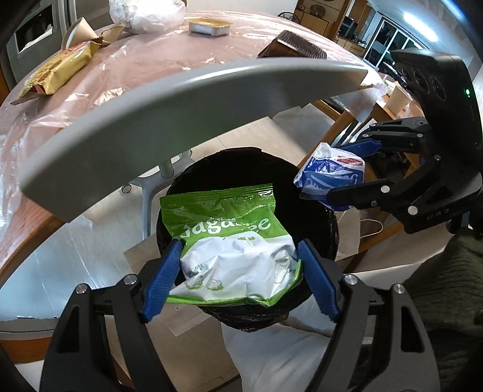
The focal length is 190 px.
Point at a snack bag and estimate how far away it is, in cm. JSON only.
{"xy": [238, 257], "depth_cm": 9.6}
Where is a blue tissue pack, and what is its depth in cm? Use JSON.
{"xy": [331, 168], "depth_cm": 14.0}
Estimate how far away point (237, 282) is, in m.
0.092
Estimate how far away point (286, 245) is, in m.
0.108
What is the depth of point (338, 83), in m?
0.128
